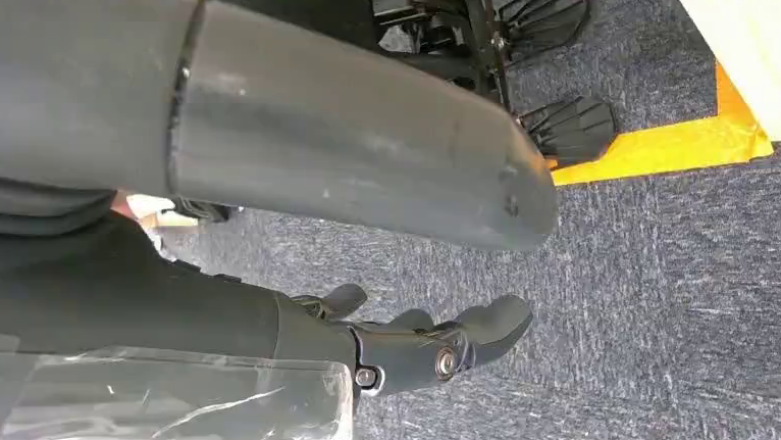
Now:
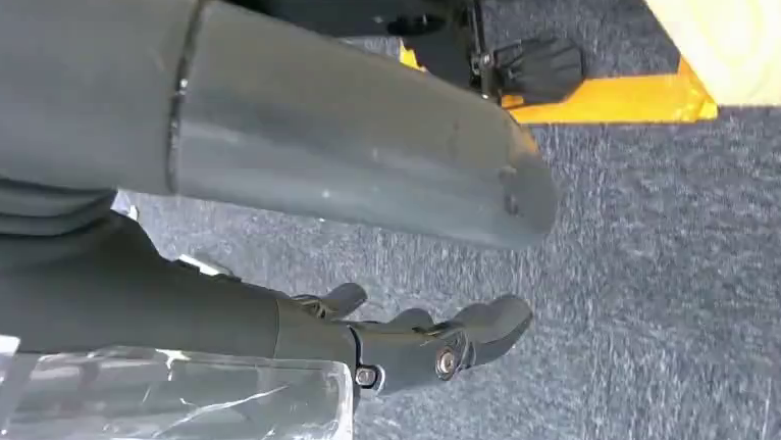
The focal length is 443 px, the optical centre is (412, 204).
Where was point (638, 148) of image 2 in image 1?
[690, 197]
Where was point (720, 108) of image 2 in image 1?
[775, 144]
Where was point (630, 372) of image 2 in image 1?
out of view
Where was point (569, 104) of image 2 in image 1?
[606, 161]
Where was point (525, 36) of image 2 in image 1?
[549, 100]
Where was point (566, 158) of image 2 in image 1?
[612, 217]
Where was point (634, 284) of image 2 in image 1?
[717, 348]
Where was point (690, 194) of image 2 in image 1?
[762, 240]
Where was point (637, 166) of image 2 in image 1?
[693, 216]
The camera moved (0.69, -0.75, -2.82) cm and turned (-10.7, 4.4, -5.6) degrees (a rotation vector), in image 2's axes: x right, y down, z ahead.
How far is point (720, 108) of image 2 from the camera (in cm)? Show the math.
Match in image 1: (775, 144)
Lens distortion: small
Corrected for the turn = (775, 144) rotated by (10.7, -4.4, 5.6) degrees = (741, 97)
Shift in x = 741 − 720 = 21 px
Pixels from centre = 741 − 412 = 329 px
Depth = (focal length × move right − pixels from centre × move ahead) ÷ shift = (443 × 0.69 − 329 × (-2.82)) ÷ 21 = (305.67 − (-927.78)) ÷ 21 = 1233.45 ÷ 21 = 58.7 cm
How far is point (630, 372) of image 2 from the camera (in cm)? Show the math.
Match in image 1: out of view, so can't triangulate
Depth by eye ≈ 69.7 cm
